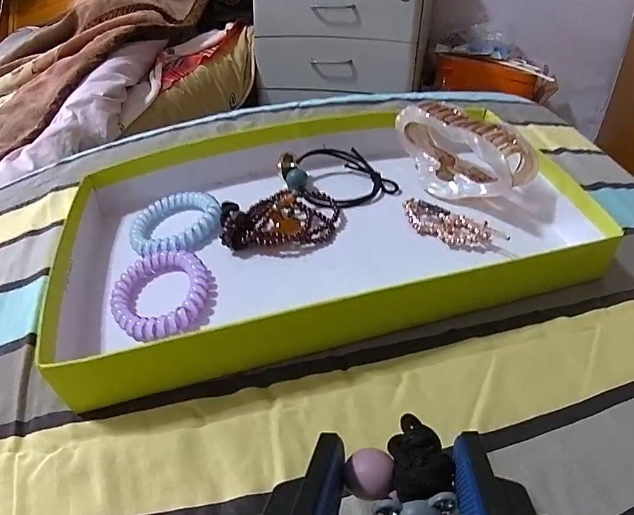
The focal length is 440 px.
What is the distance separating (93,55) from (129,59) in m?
0.080

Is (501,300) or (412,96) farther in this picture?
(412,96)

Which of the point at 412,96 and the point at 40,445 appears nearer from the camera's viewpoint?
the point at 40,445

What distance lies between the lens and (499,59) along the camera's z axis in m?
1.099

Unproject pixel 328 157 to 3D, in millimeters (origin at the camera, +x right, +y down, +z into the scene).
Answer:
(6, -66, 284)

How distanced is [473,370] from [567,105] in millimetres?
1421

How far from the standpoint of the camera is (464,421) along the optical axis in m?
0.150

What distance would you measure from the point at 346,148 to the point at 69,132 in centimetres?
47.6

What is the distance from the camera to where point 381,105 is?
0.365 metres

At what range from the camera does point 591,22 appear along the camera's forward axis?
1024 mm

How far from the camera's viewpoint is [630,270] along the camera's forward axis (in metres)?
0.208

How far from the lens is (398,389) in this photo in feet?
0.534

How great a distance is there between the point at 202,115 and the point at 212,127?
60.9 cm

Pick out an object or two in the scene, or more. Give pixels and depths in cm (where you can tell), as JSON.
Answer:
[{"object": "bear charm", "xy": [412, 500], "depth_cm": 10.1}, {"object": "green tray", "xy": [331, 334], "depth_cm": 17.0}, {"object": "small glittering clip", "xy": [448, 220], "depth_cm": 23.1}, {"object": "dark bead bracelet", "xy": [282, 224]}, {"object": "blue coil tie", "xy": [174, 220]}, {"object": "purple coil tie", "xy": [163, 304]}]

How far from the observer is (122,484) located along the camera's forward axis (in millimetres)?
138

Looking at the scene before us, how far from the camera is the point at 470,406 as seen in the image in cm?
15.4

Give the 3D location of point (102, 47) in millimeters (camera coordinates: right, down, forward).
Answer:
(-423, -414, 696)

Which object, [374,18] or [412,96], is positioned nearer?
[412,96]
